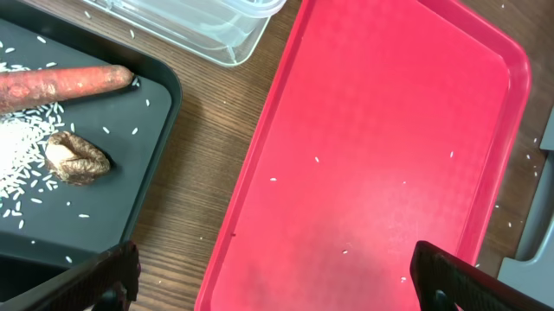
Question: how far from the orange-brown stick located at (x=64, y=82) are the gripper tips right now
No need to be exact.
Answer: 0.20 meters.

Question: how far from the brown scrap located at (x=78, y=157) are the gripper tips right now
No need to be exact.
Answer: 0.17 meters.

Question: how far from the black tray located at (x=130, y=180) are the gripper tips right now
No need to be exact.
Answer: 0.18 meters.

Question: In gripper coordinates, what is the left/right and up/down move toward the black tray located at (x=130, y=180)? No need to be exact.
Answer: 0.12 meters to the left and 0.05 meters down.

